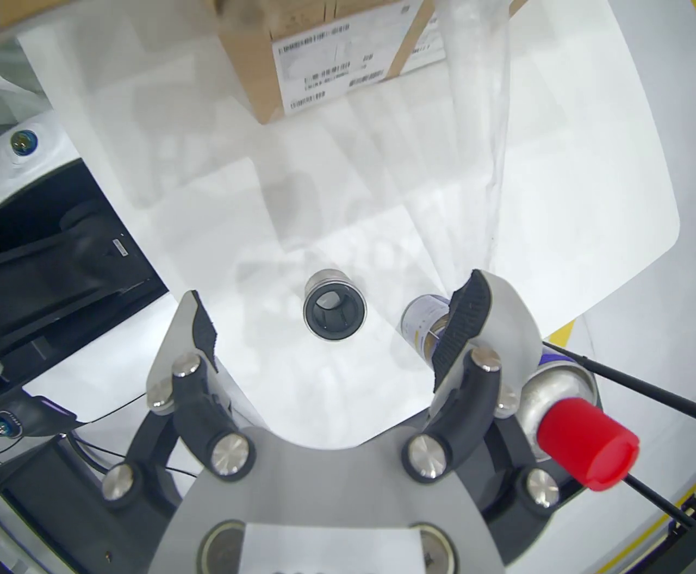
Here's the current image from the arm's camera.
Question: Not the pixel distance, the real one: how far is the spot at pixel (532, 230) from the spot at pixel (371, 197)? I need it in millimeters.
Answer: ~192 millimeters

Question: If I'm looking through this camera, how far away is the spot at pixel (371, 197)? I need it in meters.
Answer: Somewhere near 0.267 meters.

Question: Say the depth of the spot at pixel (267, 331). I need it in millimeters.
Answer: 278 millimeters or so.

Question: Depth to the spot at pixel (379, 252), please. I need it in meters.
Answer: Roughly 0.275 meters.

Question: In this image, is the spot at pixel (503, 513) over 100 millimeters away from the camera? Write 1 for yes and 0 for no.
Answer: 0

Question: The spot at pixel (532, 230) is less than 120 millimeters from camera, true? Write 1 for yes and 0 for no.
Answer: 0

